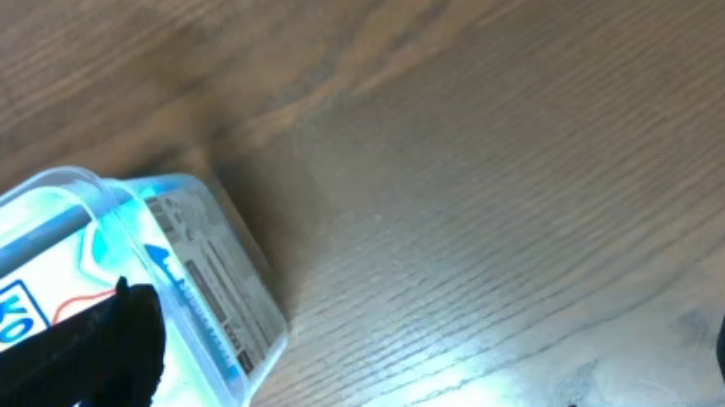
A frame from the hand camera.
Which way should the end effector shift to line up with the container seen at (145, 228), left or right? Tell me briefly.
Should be left.
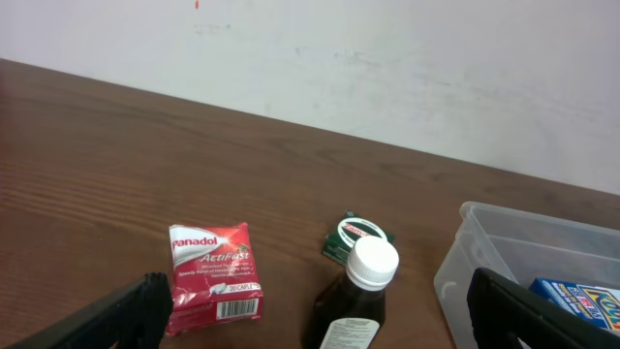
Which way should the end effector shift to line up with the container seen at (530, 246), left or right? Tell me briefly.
Should be right.
